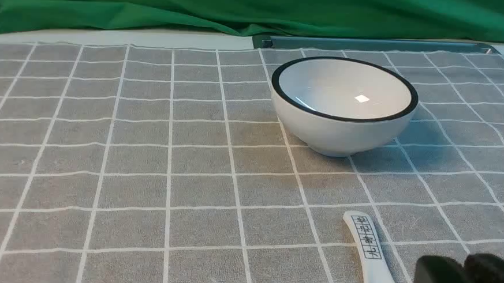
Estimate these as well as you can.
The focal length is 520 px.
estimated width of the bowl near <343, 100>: 10.6 cm.
